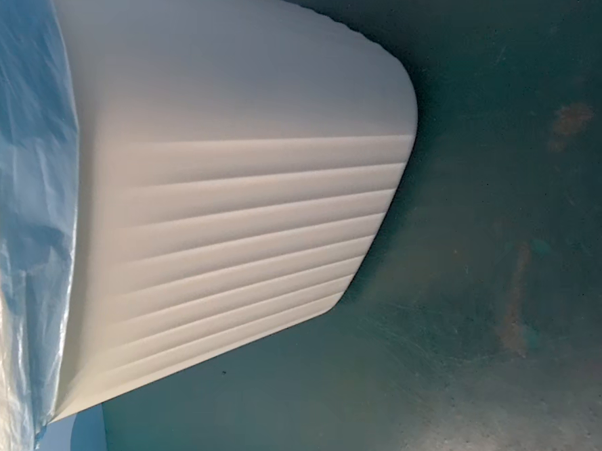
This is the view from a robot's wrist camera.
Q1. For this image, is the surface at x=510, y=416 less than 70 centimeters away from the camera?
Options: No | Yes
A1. Yes

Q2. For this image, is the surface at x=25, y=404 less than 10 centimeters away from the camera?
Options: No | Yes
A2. No

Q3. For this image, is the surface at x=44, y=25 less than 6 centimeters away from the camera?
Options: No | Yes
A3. No

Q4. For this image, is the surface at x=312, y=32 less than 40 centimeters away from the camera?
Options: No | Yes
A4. Yes

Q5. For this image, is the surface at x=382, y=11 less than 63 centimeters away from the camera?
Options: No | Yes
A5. Yes

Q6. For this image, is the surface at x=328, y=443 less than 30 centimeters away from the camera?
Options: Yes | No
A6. No

